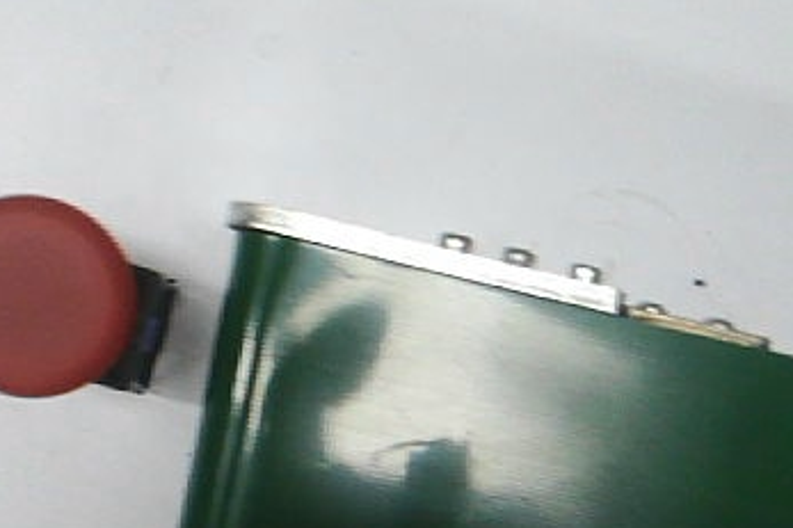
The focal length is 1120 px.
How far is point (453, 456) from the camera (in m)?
0.228
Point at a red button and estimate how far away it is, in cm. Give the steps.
Position in the image: (30, 284)
Edges: (31, 197), (31, 396)
Size in pixels = 396 - 197 = 199 px
Physical size: about 3.8 cm
Distance = focal length * physical size / size in pixels = 1120 * 3.8 / 199 = 21.4 cm
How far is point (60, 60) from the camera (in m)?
0.283
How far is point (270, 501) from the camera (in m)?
0.224
